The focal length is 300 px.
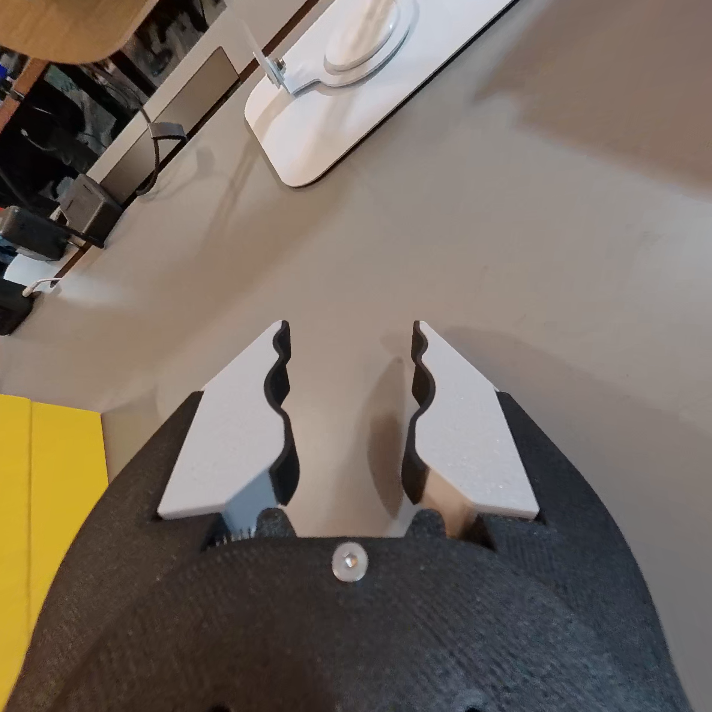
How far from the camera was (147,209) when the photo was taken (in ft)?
1.143

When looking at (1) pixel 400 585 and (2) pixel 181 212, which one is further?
(2) pixel 181 212

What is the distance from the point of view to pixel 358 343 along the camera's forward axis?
7.16 inches

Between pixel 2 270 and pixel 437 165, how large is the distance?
2.580 meters

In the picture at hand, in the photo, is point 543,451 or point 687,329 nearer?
point 543,451

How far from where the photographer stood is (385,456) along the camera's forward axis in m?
0.158

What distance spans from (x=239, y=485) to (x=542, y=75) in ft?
0.830

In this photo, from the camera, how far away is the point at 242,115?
0.307 metres

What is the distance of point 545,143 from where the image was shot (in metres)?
0.162

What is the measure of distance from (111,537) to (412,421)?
0.070 m

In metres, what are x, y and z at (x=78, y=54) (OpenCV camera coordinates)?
(-0.126, -0.137, 0.137)

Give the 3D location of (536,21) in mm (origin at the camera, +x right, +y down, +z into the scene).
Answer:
(109, -202, 183)

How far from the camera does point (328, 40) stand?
262 mm

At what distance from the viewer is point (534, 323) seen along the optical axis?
0.143 m

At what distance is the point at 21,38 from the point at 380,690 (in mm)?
247

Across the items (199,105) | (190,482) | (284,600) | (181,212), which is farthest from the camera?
(199,105)

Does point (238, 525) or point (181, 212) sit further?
point (181, 212)

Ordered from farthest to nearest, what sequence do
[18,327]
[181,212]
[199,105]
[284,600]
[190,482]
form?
[18,327] → [199,105] → [181,212] → [190,482] → [284,600]

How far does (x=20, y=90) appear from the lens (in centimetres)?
104.4

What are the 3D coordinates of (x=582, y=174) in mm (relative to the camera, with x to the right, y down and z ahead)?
(112, -90, 150)

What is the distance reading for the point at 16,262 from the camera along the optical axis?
50.7cm

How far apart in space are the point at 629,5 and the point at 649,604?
27.0cm

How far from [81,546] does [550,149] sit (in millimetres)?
235
